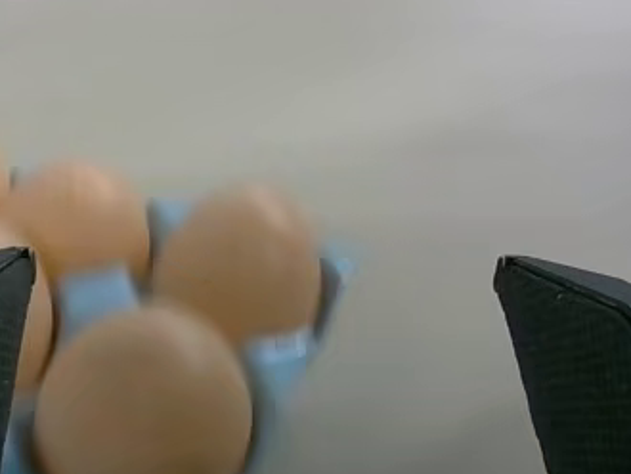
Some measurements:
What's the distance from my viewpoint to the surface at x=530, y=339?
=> 0.099 m.
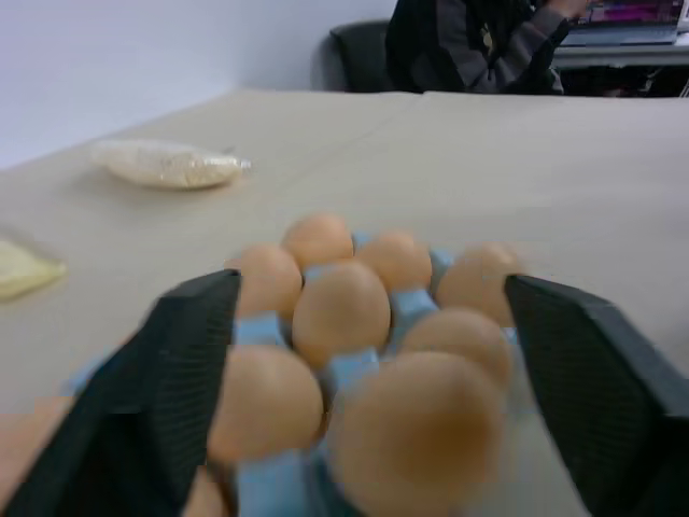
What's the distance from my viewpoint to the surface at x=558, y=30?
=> 0.875 m.
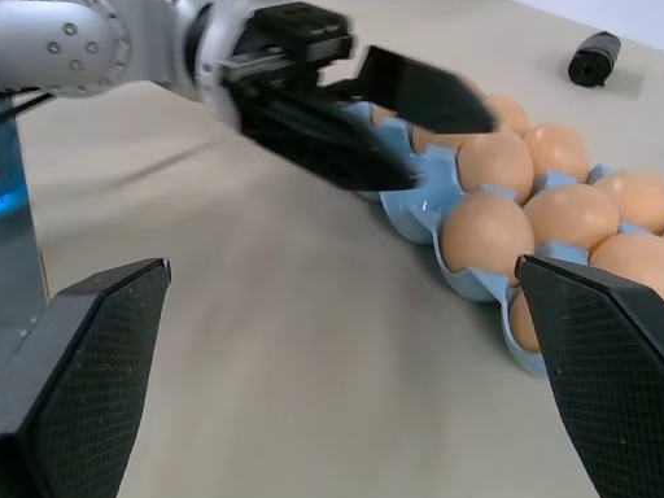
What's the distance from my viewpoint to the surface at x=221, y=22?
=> 0.215 m.
